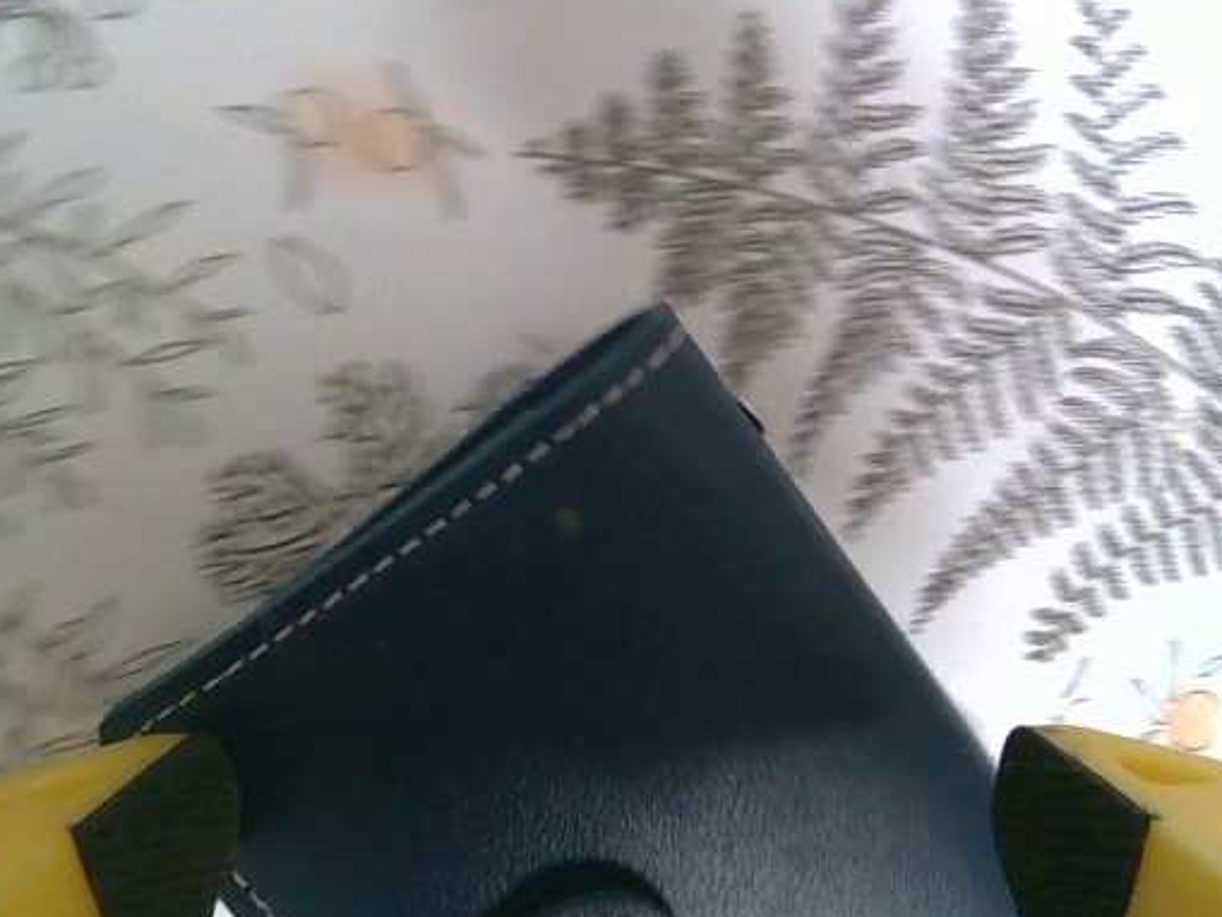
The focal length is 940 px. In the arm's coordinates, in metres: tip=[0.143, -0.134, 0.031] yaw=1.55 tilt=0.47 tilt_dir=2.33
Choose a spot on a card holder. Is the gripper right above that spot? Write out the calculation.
Card holder: pixel (608, 742)
Spot straight below the gripper: (586, 743)
Gap right in the picture ≈ 0.003 m
Gap up in the picture ≈ 0.000 m
Picture right, in the arm's axes = (cos(yaw), sin(yaw)) = (cos(1.55), sin(1.55)) = (0.021, 1.000)
Picture up, in the arm's axes = (-sin(yaw), cos(yaw)) = (-1.000, 0.021)
Move = gap right × picture right + gap up × picture up = 0.003 × (0.021, 1.000) + 0.000 × (-1.000, 0.021) = (0.000, 0.003) m
Goal = tip + move = (0.143, -0.134) + (0.000, 0.003) = (0.143, -0.131) m
Length of the move = √(0.000² + 0.003²) = 0.003 m
Lined up (within 0.02 m)? 0.003 < 0.02, so yes
